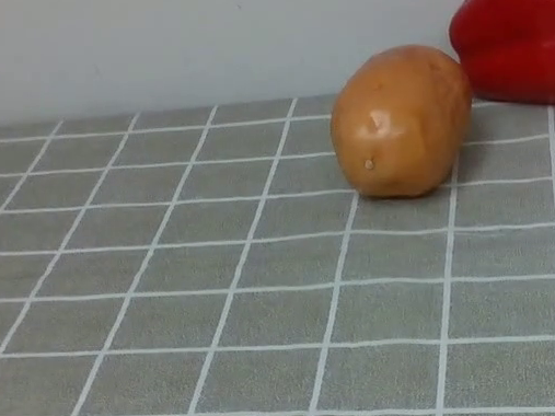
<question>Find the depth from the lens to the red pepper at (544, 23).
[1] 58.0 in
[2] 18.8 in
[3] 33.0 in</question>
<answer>2</answer>
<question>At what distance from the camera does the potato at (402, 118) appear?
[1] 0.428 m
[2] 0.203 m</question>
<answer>1</answer>
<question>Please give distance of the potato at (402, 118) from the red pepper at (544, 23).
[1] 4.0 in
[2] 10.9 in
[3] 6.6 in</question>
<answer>1</answer>
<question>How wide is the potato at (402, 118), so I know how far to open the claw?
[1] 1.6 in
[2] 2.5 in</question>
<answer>2</answer>
